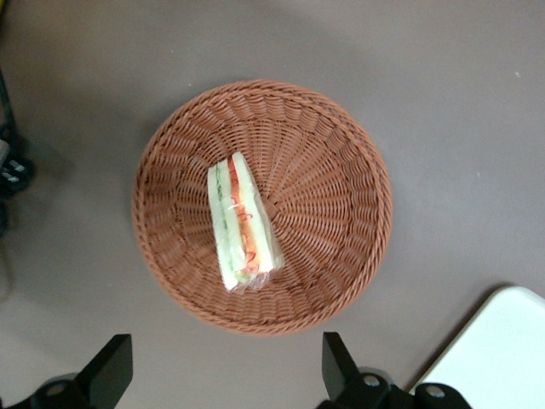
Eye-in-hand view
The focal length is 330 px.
- Would a 6 inches slot accommodate the basket widthwise? (Y/N)
- N
- Could you figure out which of the basket and the sandwich is farther away?
- The basket
